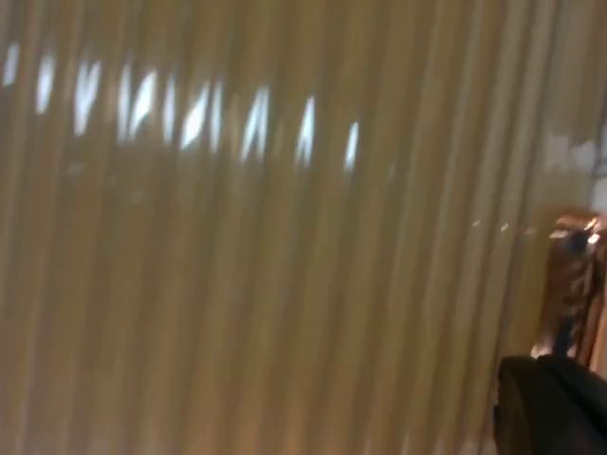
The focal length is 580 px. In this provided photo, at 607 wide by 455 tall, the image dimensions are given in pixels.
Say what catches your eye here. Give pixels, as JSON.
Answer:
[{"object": "ribbed lid", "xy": [238, 266]}, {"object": "handle", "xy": [571, 285]}]

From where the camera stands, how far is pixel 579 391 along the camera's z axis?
0.330 feet

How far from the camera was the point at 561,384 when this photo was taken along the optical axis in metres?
0.10

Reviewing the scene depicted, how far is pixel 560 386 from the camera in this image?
0.10m
